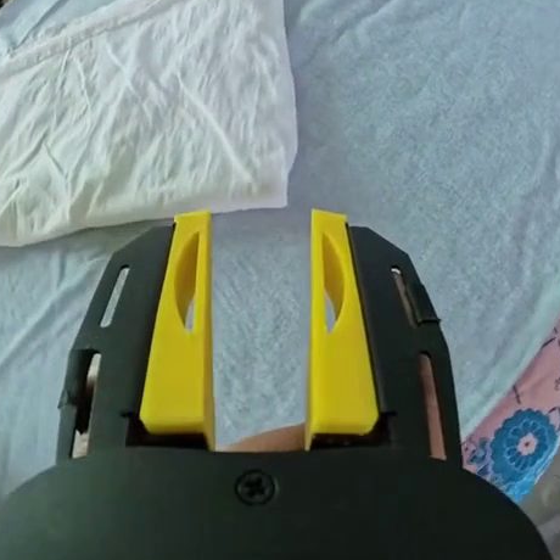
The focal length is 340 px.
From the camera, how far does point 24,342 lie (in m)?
0.277

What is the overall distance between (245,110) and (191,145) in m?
0.055

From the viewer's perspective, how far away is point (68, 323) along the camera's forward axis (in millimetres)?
268

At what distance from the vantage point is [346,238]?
0.333 feet

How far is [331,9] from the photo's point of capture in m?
0.277

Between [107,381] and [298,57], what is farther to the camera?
[298,57]

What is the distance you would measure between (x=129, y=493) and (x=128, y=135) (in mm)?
325

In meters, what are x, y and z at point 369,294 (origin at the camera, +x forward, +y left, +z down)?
(0.087, -0.023, 0.004)

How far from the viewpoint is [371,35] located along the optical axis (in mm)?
263

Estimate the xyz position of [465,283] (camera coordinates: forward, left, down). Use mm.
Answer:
(210, -124, 5)

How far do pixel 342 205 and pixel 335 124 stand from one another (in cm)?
7.1

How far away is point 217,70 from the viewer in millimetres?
280

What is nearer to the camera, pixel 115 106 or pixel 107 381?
pixel 107 381

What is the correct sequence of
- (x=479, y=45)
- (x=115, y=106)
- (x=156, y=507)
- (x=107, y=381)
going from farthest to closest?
1. (x=115, y=106)
2. (x=479, y=45)
3. (x=107, y=381)
4. (x=156, y=507)

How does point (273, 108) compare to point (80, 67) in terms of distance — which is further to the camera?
point (80, 67)

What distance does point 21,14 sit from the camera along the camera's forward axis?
50.2cm

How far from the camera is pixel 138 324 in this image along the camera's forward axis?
7.7cm

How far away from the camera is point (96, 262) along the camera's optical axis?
0.892 feet

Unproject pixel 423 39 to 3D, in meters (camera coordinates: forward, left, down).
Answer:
(0.251, -0.138, -0.218)

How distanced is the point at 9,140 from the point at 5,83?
0.581 feet

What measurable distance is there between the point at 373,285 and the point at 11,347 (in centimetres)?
36.1

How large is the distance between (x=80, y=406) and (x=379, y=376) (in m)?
0.065

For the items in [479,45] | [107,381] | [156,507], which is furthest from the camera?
[479,45]
